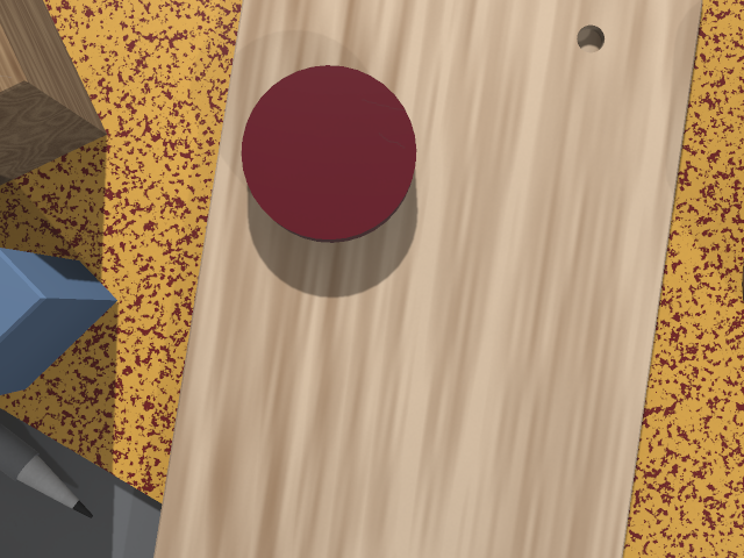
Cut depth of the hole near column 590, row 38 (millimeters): 4
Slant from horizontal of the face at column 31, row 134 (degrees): 90
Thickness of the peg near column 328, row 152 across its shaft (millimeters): 47
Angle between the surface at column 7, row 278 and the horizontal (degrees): 0
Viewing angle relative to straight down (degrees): 2
